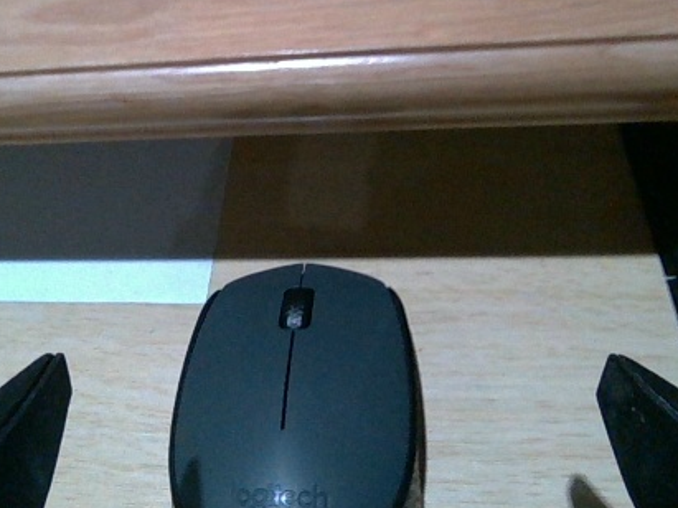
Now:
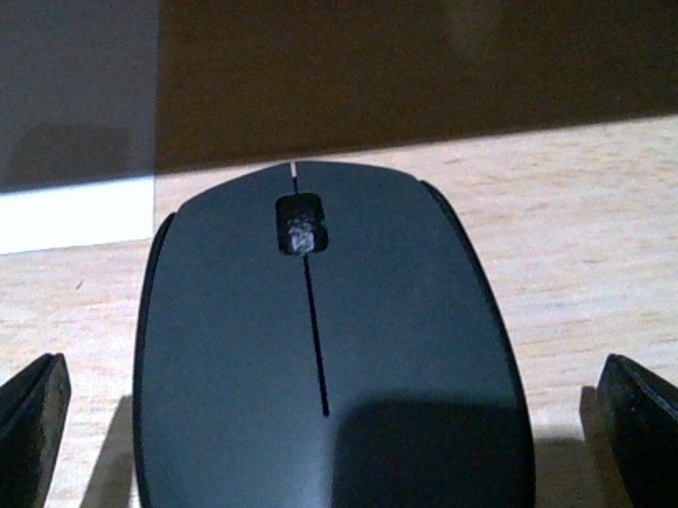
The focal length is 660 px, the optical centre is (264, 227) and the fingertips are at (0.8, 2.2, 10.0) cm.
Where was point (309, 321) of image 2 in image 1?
[285, 371]
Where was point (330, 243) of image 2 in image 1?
[312, 323]
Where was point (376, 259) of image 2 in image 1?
[340, 338]
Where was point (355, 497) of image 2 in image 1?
[292, 479]
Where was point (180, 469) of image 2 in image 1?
[194, 449]
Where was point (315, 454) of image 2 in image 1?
[274, 451]
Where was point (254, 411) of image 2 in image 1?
[243, 422]
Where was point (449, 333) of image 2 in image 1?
[371, 392]
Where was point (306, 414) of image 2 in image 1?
[270, 428]
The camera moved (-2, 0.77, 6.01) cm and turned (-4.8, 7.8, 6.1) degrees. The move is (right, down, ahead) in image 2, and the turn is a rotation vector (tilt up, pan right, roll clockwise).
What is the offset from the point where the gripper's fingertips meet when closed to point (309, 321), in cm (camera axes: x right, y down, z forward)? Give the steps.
In image 1: (285, 371)
Lens distortion: small
Corrected for the turn = (285, 371) rotated by (4.8, -7.8, -6.1) degrees = (208, 316)
Disparity in x = 208 − 309 = -101 px
Pixels from centre = 208 − 264 = -56 px
Depth = (focal length × move right − pixels from centre × move ahead) ÷ disparity = (660 × (-2) − (-56) × 6.01) ÷ (-101) = (-1320 − (-336.56)) ÷ (-101) = -983.44 ÷ (-101) = 9.7 cm
Right of the camera = (x − centre x) × depth ÷ focal length = (309 − 264) × 9.7 ÷ 660 = 0.7 cm
Down from the camera = (y − centre y) × depth ÷ focal length = (321 − 227) × 9.7 ÷ 660 = 1.4 cm
From the fingertips = (right, down, depth) − fingertips = (0.7, 1.4, 9.7) − (0.8, 2.2, 10.0) = (-0.1, -0.8, -0.3) cm
Is that point where the fingertips would close? yes
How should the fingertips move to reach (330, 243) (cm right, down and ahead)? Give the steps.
In image 1: (312, 323)
Lens distortion: small
Corrected for the turn = (312, 323) rotated by (4.8, -7.8, -6.1) degrees = (229, 266)
Disparity in x = 229 − 330 = -101 px
Pixels from centre = 229 − 264 = -35 px
Depth = (focal length × move right − pixels from centre × move ahead) ÷ disparity = (660 × (-2) − (-35) × 6.01) ÷ (-101) = (-1320 − (-210.35)) ÷ (-101) = -1109.65 ÷ (-101) = 11.0 cm
Right of the camera = (x − centre x) × depth ÷ focal length = (330 − 264) × 11.0 ÷ 660 = 1.1 cm
Down from the camera = (y − centre y) × depth ÷ focal length = (243 − 227) × 11.0 ÷ 660 = 0.3 cm
From the fingertips = (right, down, depth) − fingertips = (1.1, 0.3, 11.0) − (0.8, 2.2, 10.0) = (0.3, -1.9, 1.0) cm
Is that point where the fingertips would close? no
